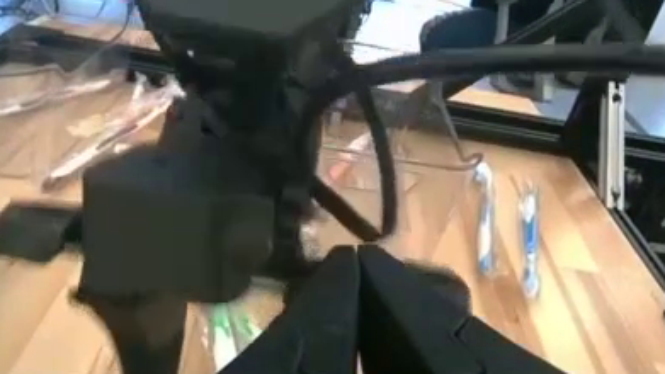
From where the picture was taken, point (136, 99) is about 61.6 cm away.
The camera is separated from point (138, 313) by 19.9 cm.
In camera coordinates, point (543, 240) has a depth of 54.3 cm.
The camera is separated from point (123, 126) by 54.9 cm.
In the comparison between point (289, 136) and point (68, 196), the closer to the camera is point (289, 136).
